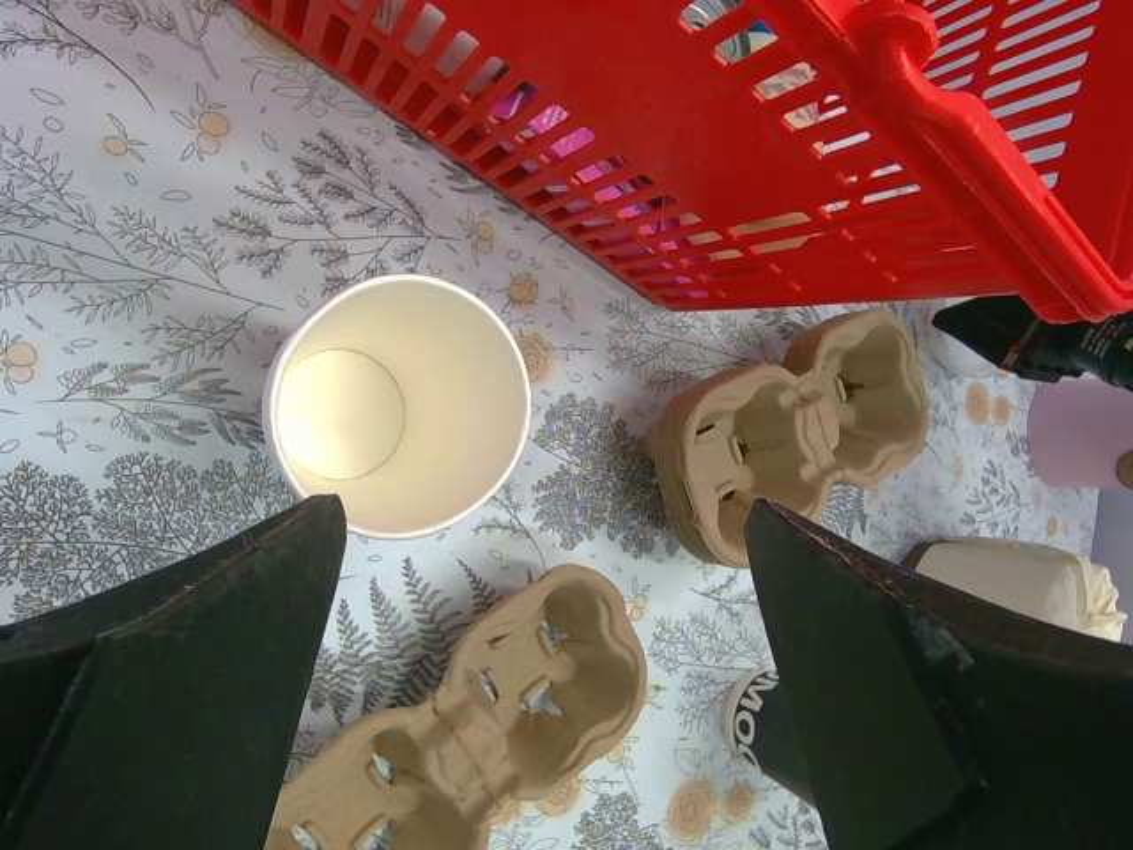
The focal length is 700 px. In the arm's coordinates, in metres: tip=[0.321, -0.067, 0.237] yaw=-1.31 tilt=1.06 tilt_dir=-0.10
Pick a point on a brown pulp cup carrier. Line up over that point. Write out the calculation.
Brown pulp cup carrier: pixel (811, 424)
Where the gripper would land: (370, 501)
Error right in the picture ≈ 0.269 m
Error up in the picture ≈ 0.041 m
Picture right, in the arm's axes = (cos(yaw), sin(yaw)) = (cos(-1.31), sin(-1.31)) = (0.258, -0.966)
Picture up, in the arm's axes = (-sin(yaw), cos(yaw)) = (0.966, 0.258)
Move = error right × picture right + error up × picture up = 0.269 × (0.258, -0.966) + 0.041 × (0.966, 0.258) = (0.109, -0.249) m
Target = tip + move = (0.321, -0.067) + (0.109, -0.249) = (0.430, -0.316) m
Distance to move = √(0.109² + (-0.249)²) = 0.272 m
Already lined up (within 0.02 m)? 0.272 ≥ 0.02, so no
